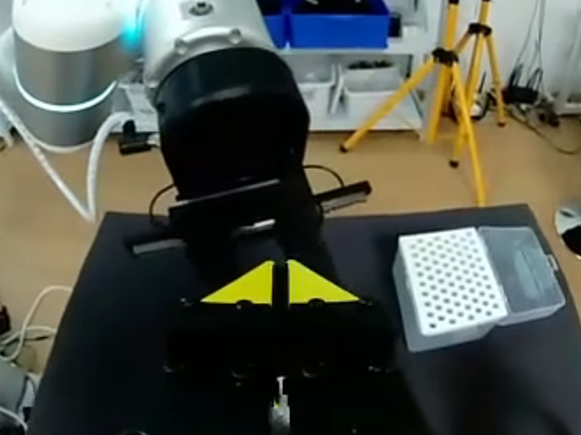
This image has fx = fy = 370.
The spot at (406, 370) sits 38.4 centimetres from the camera.
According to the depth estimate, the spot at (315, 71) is 173.6 centimetres from the camera.
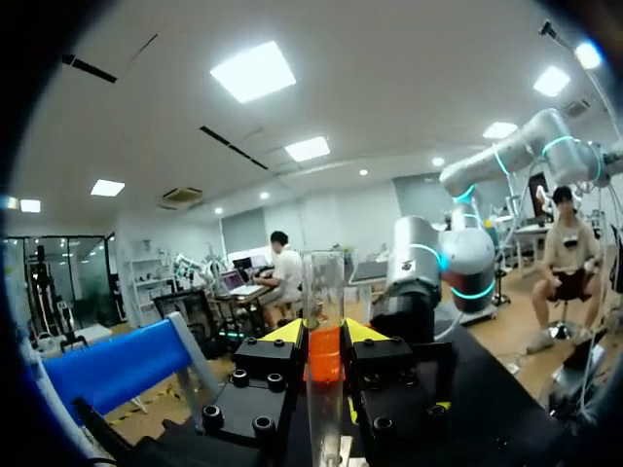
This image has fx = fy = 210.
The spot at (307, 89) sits 166.9 centimetres from the camera.
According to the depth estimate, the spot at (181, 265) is 232.4 centimetres from the camera.
